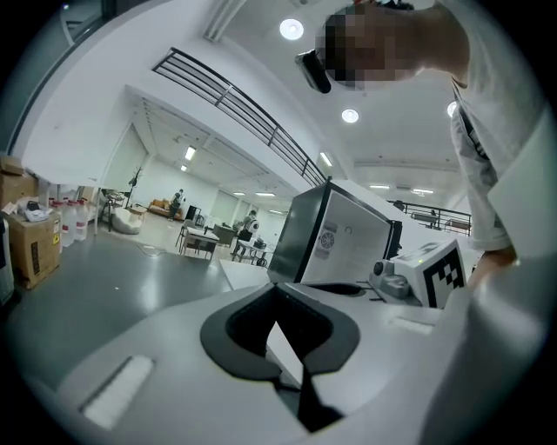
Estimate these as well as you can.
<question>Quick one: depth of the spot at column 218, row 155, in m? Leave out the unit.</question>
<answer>3.393</answer>
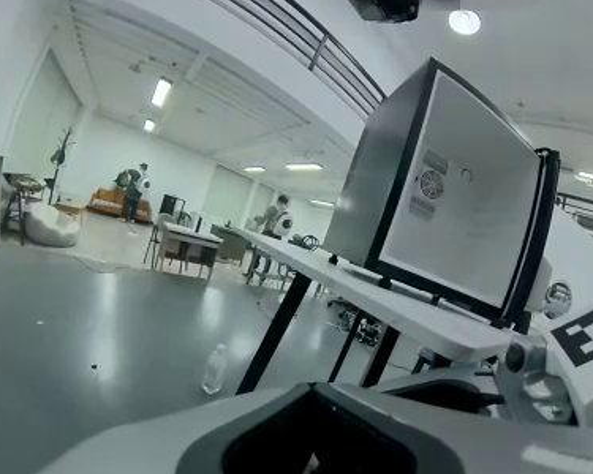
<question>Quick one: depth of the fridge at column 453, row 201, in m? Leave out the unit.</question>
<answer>0.641</answer>
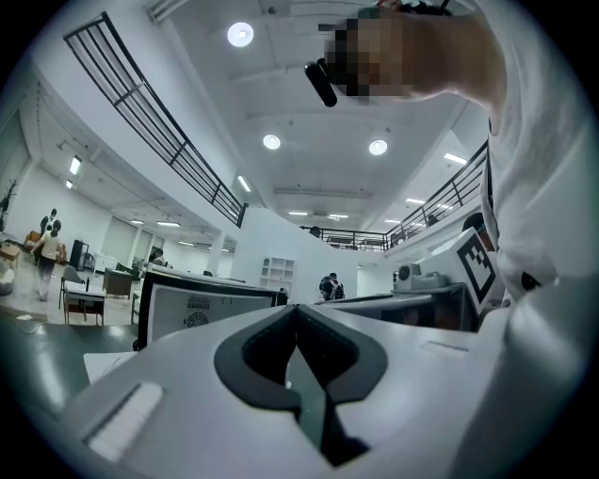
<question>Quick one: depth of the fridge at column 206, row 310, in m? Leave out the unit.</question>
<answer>0.473</answer>
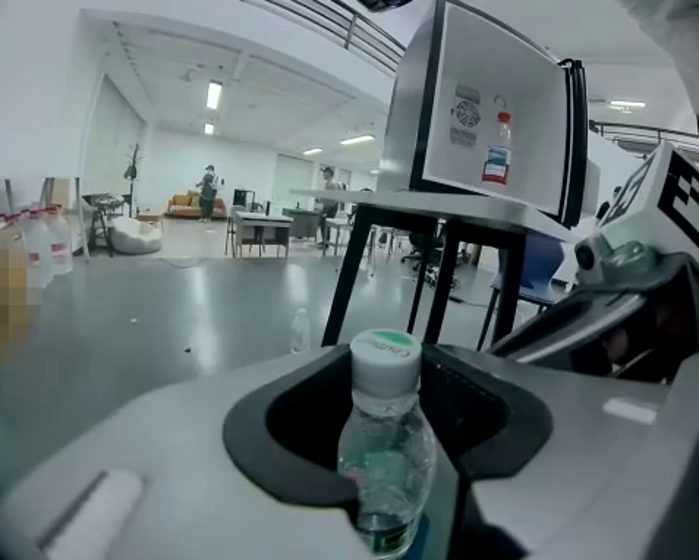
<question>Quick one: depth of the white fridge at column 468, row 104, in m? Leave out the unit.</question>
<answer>0.449</answer>
